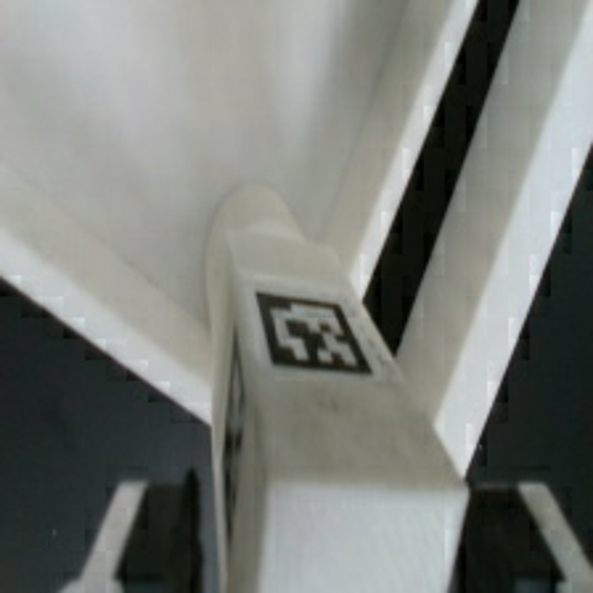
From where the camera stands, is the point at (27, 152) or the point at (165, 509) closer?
point at (165, 509)
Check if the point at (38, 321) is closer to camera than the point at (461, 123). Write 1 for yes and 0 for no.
1
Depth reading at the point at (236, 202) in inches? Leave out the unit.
5.4
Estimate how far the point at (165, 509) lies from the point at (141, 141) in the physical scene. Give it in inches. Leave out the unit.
3.0
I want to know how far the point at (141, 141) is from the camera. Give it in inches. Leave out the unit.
5.1
